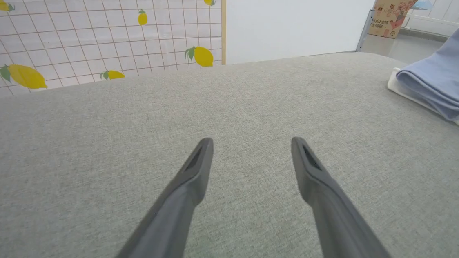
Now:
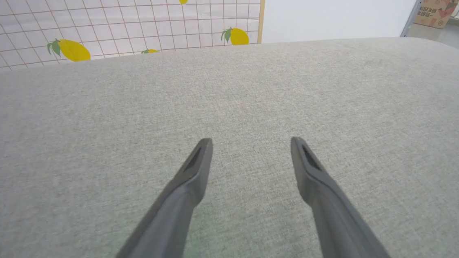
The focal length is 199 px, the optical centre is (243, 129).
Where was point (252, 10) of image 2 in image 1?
[213, 29]
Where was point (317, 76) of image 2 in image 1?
[260, 99]
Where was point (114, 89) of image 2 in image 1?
[51, 127]
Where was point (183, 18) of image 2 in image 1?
[144, 39]
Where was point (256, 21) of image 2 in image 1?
[218, 39]
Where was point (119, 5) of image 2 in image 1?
[74, 28]
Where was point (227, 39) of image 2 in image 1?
[191, 57]
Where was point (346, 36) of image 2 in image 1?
[307, 49]
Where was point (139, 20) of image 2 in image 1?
[97, 42]
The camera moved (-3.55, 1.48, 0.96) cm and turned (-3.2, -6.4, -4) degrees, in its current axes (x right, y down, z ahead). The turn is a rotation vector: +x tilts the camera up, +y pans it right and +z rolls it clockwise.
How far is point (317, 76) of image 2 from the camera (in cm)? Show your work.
Match in image 1: (260, 99)
Lens distortion: small
Without the rotation = (260, 99) rotated by (3.2, 6.4, 4) degrees = (285, 89)
Shift in x = 285 − 317 = -32 px
Pixels from centre = 285 − 243 = 42 px
Depth = (focal length × move right − pixels from centre × move ahead) ÷ shift = (199 × (-3.55) − 42 × 0.96) ÷ (-32) = (-706.45 − 40.32) ÷ (-32) = -746.77 ÷ (-32) = 23.3 cm
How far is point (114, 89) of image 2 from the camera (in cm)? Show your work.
Match in image 1: (51, 127)
Lens distortion: too large to triangulate
Depth ≈ 19.9 cm
